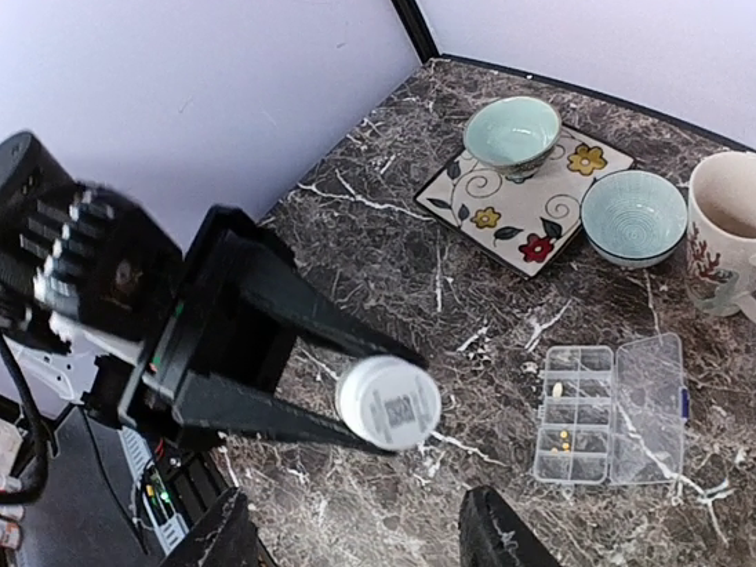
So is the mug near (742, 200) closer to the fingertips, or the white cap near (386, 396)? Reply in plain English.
For the mug near (742, 200) versus the white cap near (386, 396), the item nearer the tool tip is the white cap.
